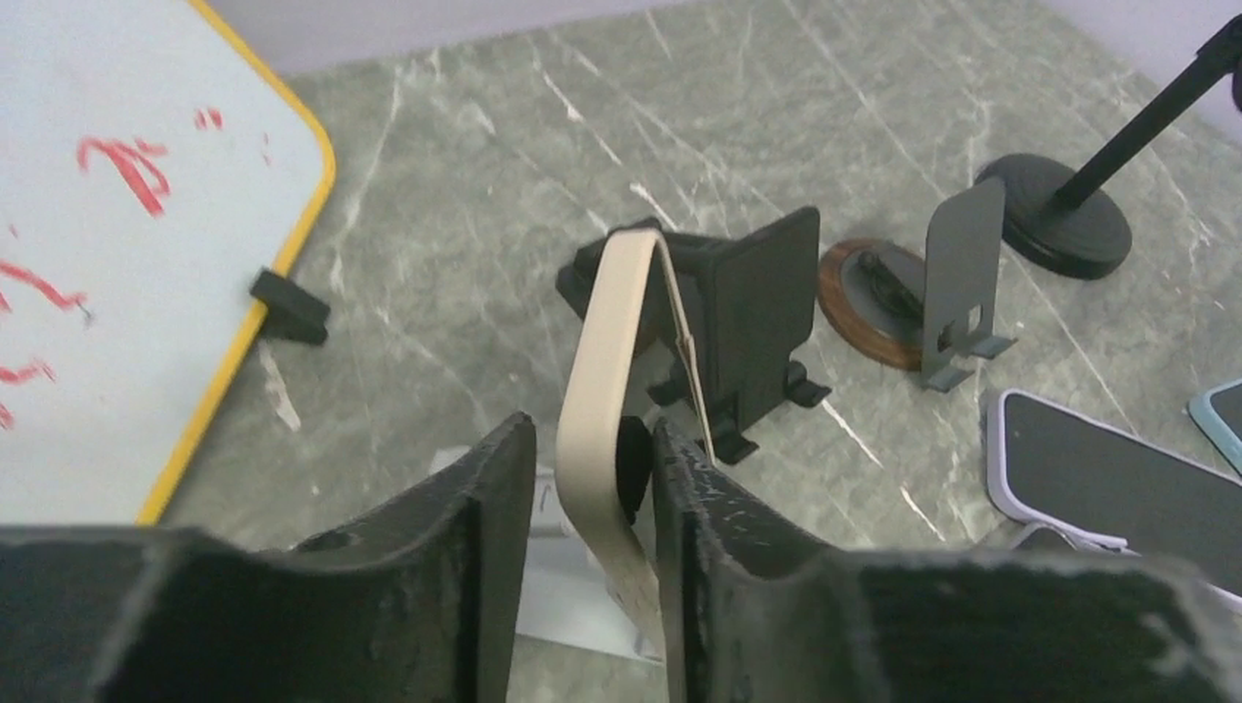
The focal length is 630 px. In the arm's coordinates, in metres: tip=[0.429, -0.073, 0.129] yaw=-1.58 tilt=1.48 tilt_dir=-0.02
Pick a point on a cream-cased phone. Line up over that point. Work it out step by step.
Cream-cased phone: at (610, 322)
Where the gripper would land: (593, 429)
Gap right in the image ≈ 0.000 m
Gap up in the image ≈ 0.012 m
Image right, in the arm's axes = (cos(yaw), sin(yaw)) = (cos(-1.58), sin(-1.58)) = (-0.009, -1.000)
Image up, in the arm's axes = (-sin(yaw), cos(yaw)) = (1.000, -0.009)
Move = gap right × image right + gap up × image up = 0.000 × (-0.009, -1.000) + 0.012 × (1.000, -0.009) = (0.012, 0.000) m
Target = tip + move = (0.429, -0.073) + (0.012, 0.000) = (0.441, -0.073) m
Distance to move = √(0.012² + 0.000²) = 0.012 m
Lined up before the move (within 0.02 m)? 0.012 < 0.02, so yes
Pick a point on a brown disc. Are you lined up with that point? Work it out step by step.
Brown disc: at (898, 355)
Where the gripper would land: (593, 429)
Gap right in the image ≈ 0.185 m
Gap up in the image ≈ 0.127 m
Image right, in the arm's axes = (cos(yaw), sin(yaw)) = (cos(-1.58), sin(-1.58)) = (-0.009, -1.000)
Image up, in the arm's axes = (-sin(yaw), cos(yaw)) = (1.000, -0.009)
Move = gap right × image right + gap up × image up = 0.185 × (-0.009, -1.000) + 0.127 × (1.000, -0.009) = (0.125, -0.186) m
Target = tip + move = (0.429, -0.073) + (0.125, -0.186) = (0.554, -0.259) m
Distance to move = √(0.125² + (-0.186)²) = 0.224 m
Lined up (within 0.02 m)? 0.224 ≥ 0.02, so no
